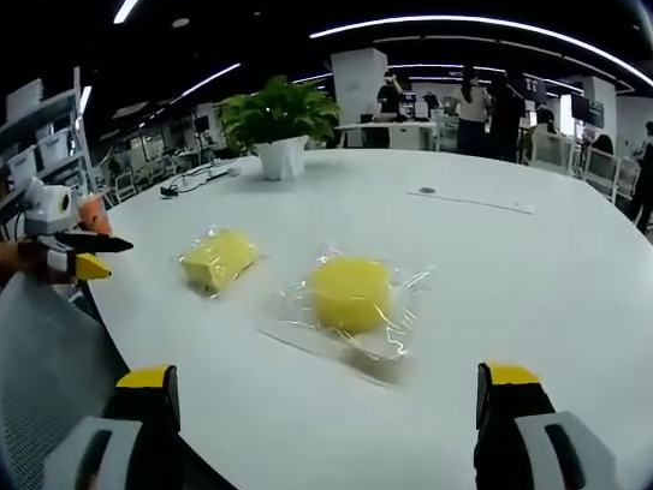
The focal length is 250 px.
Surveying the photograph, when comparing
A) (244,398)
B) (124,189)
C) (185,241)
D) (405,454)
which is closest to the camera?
(405,454)

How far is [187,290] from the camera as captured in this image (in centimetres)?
32.2

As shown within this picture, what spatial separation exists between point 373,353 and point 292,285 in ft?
0.453

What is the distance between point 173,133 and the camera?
504.0cm

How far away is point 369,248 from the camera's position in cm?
35.9

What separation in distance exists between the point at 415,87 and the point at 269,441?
22.604ft

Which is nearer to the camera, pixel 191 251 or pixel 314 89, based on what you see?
pixel 191 251

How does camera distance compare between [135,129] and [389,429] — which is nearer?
[389,429]

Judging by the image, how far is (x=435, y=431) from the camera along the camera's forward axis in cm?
13.1

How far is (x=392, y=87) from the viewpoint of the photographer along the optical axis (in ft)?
11.990

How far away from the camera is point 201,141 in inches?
192.01

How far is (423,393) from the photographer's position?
16.2 centimetres

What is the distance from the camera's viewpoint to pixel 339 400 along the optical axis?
169mm

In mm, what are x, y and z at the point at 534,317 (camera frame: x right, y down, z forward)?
(224, 75, 196)

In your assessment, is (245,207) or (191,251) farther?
(245,207)

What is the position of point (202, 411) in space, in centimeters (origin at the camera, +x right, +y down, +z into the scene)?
(-10.7, 14.1, 16.3)

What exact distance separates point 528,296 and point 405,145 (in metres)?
3.231

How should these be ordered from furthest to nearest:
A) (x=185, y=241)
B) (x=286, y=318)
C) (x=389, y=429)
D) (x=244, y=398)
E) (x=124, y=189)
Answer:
(x=124, y=189)
(x=185, y=241)
(x=286, y=318)
(x=244, y=398)
(x=389, y=429)

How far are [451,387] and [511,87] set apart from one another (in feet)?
9.142

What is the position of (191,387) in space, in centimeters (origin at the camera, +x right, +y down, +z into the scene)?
(-12.7, 13.1, 18.4)

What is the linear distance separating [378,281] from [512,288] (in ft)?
0.580

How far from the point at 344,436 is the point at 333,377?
2.15 inches

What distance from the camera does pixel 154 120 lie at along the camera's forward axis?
4.576 meters
